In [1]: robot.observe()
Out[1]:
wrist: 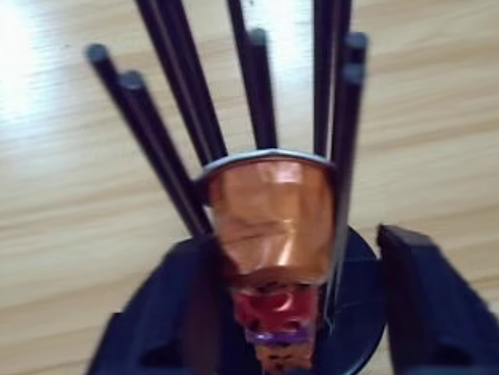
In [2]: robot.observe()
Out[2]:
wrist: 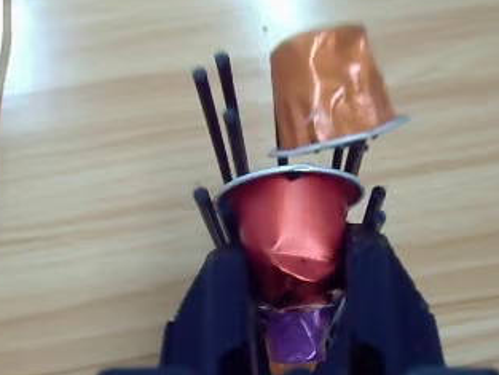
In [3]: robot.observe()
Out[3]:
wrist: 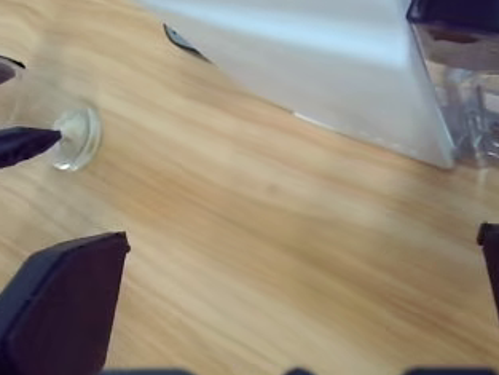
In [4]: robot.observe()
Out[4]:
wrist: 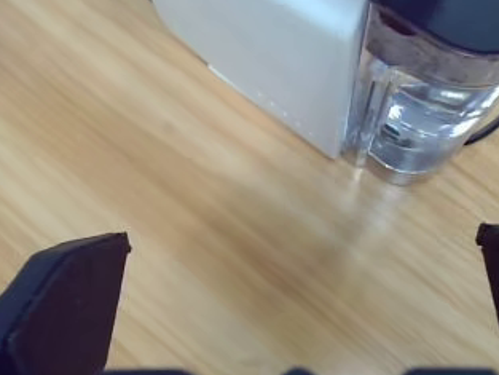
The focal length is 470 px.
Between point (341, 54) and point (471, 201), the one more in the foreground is point (341, 54).
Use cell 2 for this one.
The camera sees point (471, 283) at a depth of 295 mm.
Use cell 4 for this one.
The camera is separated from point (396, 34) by 200 mm.
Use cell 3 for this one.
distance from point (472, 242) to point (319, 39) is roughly 164 mm
